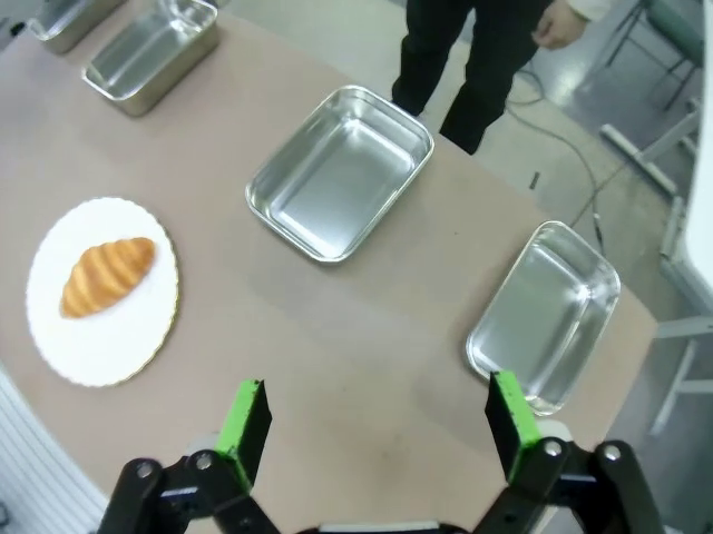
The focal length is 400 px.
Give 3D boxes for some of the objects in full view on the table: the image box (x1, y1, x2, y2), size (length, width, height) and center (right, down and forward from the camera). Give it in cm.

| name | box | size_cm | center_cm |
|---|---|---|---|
| metal tray | [466, 221, 621, 415] | [17.8, 12.3, 4.2] | [20.7, 5.4, 39.8] |
| metal tray | [246, 86, 433, 263] | [18.0, 12.2, 4.4] | [-1.5, -10.0, 42.0] |

